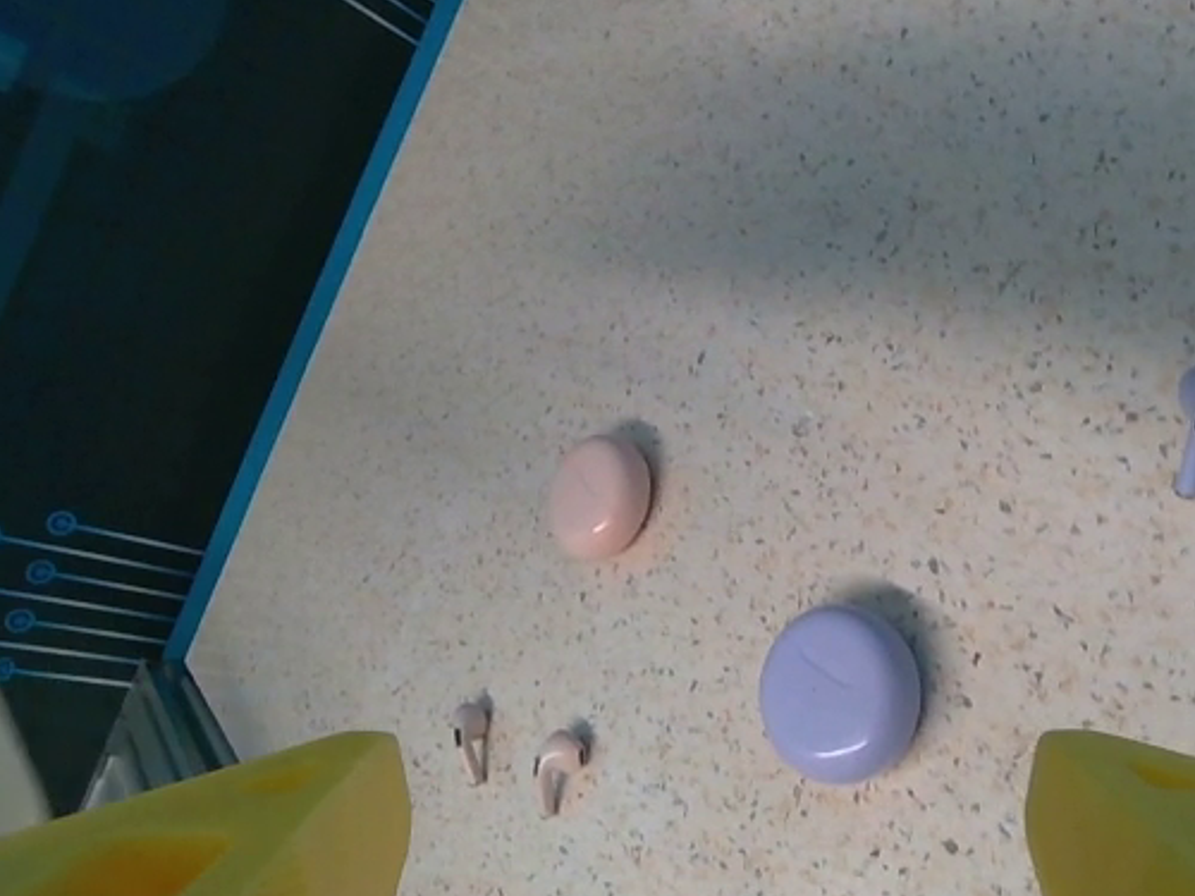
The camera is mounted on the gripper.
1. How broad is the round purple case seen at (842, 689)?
4.7 cm
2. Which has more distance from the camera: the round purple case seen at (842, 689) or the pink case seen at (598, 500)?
the pink case
